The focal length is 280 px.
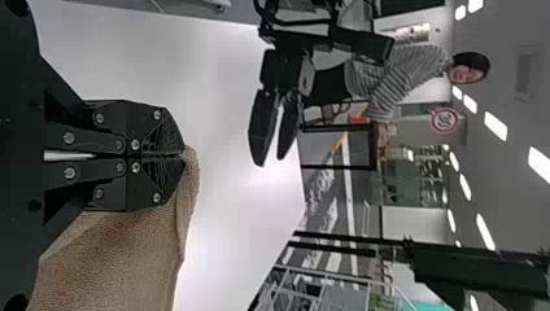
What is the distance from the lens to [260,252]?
2.222 feet

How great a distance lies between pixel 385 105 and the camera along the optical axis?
1928mm

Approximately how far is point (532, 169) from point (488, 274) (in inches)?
122.83

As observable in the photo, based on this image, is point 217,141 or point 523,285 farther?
point 523,285

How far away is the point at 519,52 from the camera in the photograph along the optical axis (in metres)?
4.161

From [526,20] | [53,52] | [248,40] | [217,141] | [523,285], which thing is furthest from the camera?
[526,20]

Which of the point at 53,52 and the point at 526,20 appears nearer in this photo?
the point at 53,52

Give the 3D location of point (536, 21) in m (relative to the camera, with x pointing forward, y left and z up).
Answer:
(3.756, -3.442, 1.783)

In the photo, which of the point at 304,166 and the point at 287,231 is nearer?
the point at 287,231

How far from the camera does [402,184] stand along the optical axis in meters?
9.720

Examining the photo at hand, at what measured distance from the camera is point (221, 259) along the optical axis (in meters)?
0.537

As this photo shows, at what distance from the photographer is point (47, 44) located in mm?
280

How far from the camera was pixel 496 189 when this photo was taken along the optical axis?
210.62 inches

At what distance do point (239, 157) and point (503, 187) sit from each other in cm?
599.9

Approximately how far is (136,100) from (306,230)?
10.809 ft

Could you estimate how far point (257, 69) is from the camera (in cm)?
68.1

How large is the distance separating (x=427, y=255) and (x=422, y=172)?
27.274ft

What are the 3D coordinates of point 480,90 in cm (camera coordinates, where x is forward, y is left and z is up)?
(609.2, -439.6, 140.6)

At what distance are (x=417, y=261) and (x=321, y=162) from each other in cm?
221.5

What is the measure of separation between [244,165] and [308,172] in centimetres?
294.5

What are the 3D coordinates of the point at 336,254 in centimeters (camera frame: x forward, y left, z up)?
(490.7, -100.1, -175.5)

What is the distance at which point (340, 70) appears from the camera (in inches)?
84.56

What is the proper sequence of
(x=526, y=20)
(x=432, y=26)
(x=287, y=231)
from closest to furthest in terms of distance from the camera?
(x=287, y=231), (x=526, y=20), (x=432, y=26)
